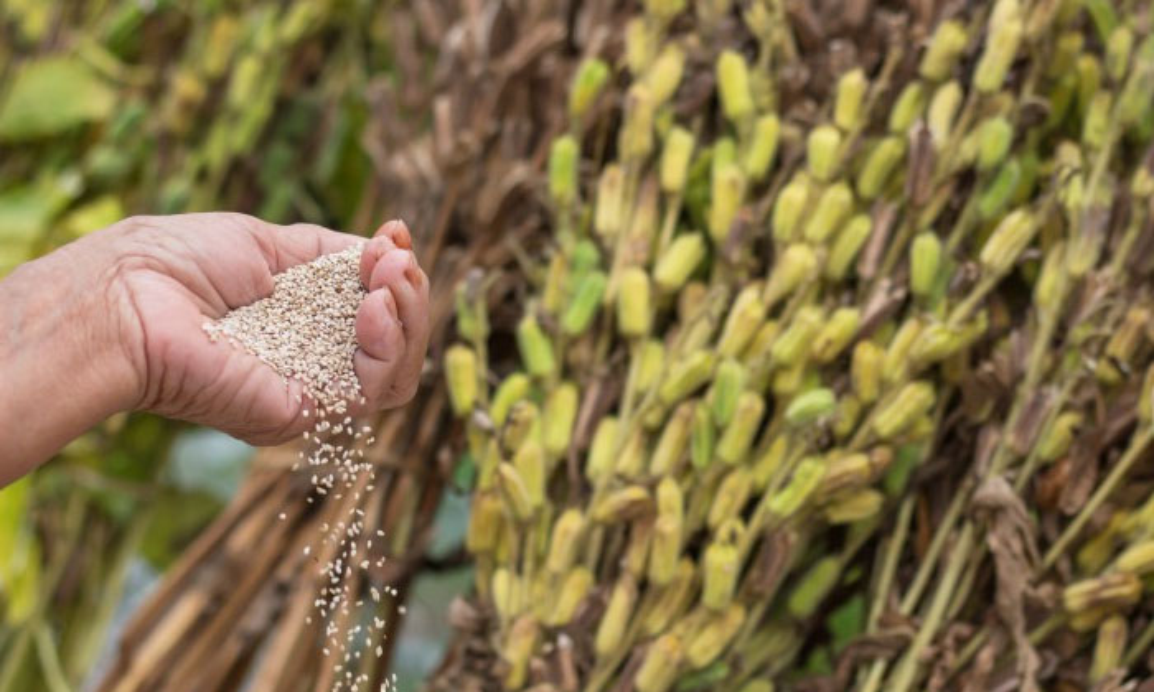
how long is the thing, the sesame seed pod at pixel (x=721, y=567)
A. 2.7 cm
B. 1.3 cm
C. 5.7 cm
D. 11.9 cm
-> A
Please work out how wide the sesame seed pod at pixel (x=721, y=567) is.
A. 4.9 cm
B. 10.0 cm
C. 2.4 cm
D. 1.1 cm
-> D
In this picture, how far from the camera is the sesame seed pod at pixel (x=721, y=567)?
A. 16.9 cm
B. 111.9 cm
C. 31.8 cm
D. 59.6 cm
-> D
